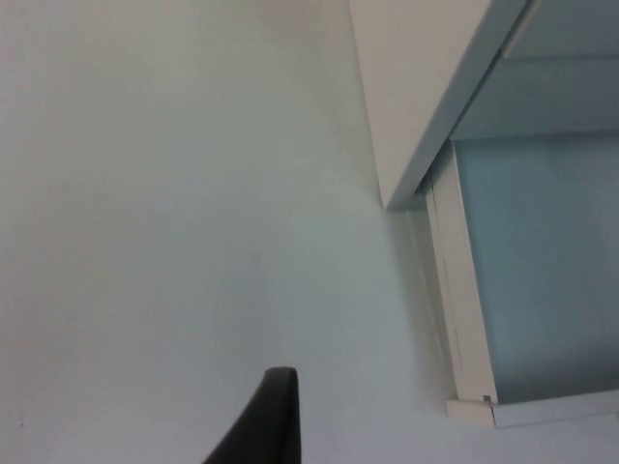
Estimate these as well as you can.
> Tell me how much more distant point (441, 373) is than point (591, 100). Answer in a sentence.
From the viewpoint, point (441, 373) is farther than point (591, 100) by approximately 8.0 cm.
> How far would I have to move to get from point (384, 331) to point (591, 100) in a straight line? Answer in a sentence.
A straight line from point (384, 331) to point (591, 100) would be 18.8 cm long.
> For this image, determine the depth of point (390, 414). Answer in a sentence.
The distance between the camera and point (390, 414) comes out to 38.1 cm.
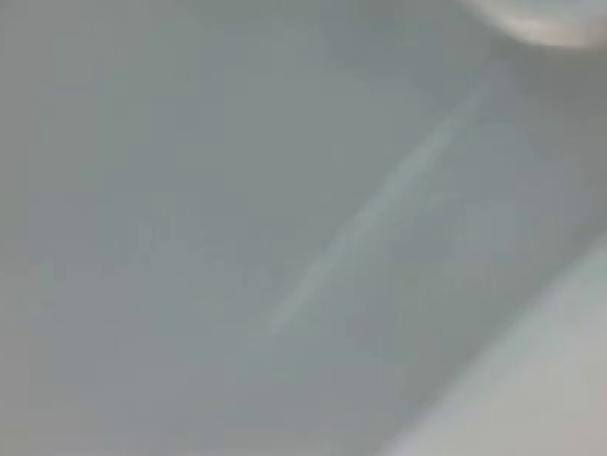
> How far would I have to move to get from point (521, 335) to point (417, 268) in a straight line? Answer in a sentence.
A straight line from point (521, 335) to point (417, 268) would be 4.8 cm long.
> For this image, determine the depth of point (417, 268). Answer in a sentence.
The distance between the camera and point (417, 268) comes out to 20.8 cm.
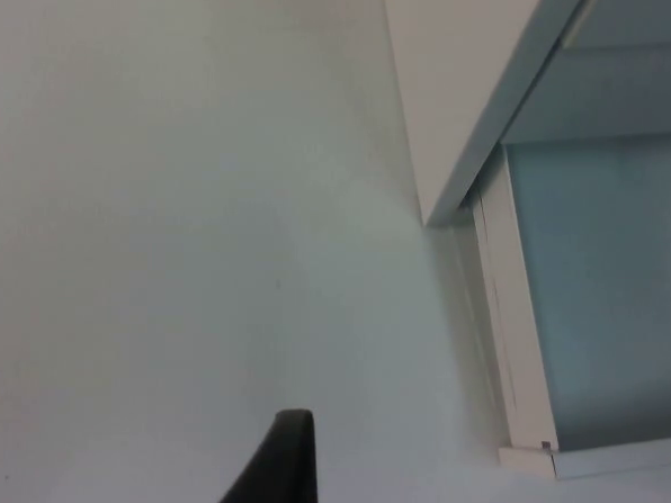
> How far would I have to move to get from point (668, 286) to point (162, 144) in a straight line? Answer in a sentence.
A straight line from point (668, 286) to point (162, 144) would be 32.8 cm long.
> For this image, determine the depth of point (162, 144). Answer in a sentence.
The distance between the camera and point (162, 144) comes out to 44.4 cm.
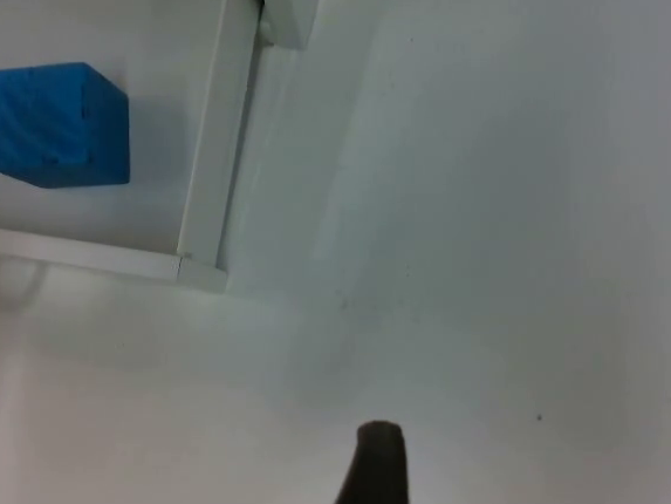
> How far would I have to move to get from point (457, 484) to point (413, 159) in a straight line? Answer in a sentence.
A straight line from point (457, 484) to point (413, 159) would be 17.3 cm long.
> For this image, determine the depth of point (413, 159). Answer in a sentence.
The distance between the camera and point (413, 159) comes out to 39.6 cm.
